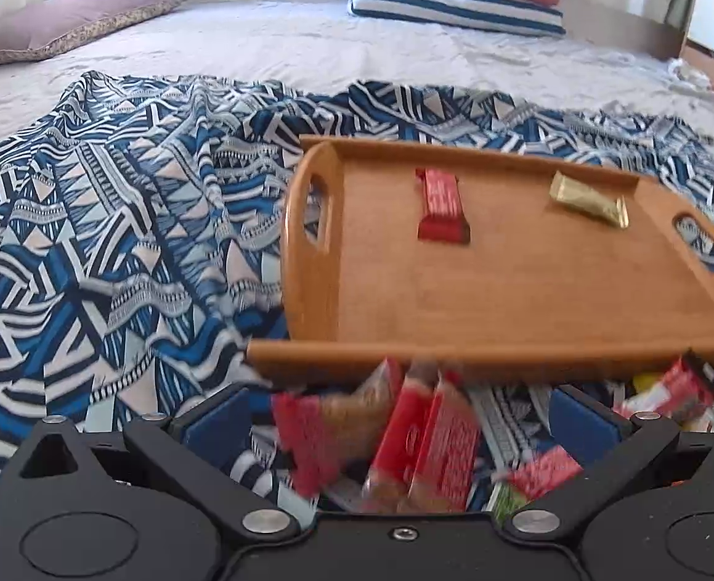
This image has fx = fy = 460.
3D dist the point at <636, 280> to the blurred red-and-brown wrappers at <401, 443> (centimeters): 24
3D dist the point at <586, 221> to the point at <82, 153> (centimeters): 51
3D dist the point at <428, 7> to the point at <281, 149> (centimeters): 96
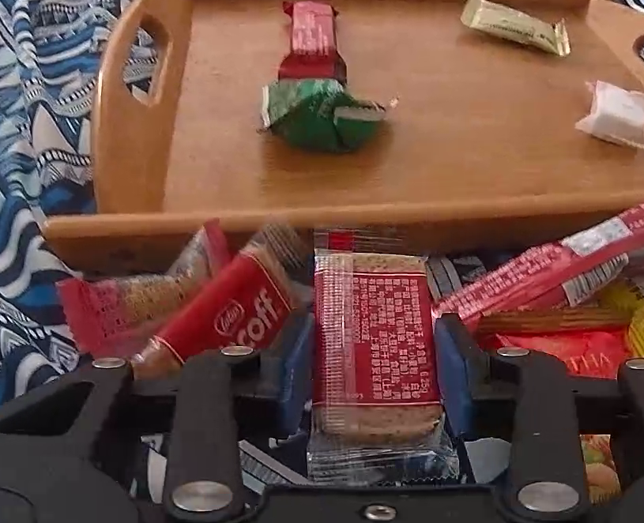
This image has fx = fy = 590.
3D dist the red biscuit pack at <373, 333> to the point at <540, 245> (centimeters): 12
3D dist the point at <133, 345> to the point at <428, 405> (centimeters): 10
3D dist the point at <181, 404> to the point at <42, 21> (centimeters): 37
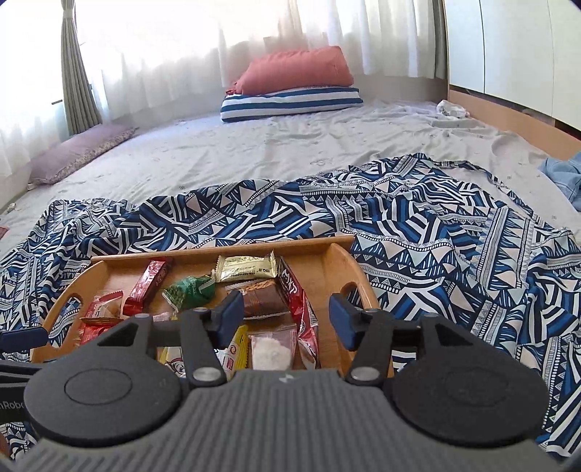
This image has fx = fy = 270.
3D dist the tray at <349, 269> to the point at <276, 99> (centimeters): 102
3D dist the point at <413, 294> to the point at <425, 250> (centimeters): 8
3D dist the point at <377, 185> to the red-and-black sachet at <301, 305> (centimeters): 32
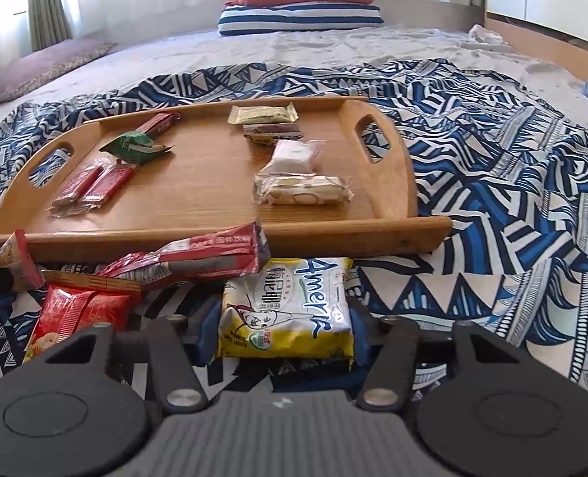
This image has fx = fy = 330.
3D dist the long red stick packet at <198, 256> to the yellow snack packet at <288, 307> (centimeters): 6
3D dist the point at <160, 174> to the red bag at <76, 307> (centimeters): 17
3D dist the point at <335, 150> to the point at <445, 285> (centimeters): 17
